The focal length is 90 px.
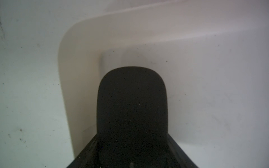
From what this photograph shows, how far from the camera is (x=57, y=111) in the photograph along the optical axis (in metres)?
0.124

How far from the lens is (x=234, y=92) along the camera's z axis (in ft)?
0.281

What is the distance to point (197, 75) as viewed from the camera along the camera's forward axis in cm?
8.9

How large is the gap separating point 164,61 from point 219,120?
0.076 metres

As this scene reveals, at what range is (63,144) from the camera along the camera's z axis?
13.1 cm

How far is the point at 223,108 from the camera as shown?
0.089 m

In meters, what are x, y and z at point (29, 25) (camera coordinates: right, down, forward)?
(-0.127, -0.066, 0.115)

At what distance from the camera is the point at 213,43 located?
81 millimetres

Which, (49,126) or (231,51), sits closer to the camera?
(231,51)

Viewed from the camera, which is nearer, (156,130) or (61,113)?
(156,130)

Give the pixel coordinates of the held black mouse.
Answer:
[131, 101]

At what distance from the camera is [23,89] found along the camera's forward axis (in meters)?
0.129

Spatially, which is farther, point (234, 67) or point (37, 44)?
point (37, 44)

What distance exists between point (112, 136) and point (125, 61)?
6.5 centimetres

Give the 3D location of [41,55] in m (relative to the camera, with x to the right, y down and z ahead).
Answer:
(-0.115, -0.032, 0.117)

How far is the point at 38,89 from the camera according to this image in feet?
0.409

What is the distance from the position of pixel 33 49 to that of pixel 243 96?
234mm
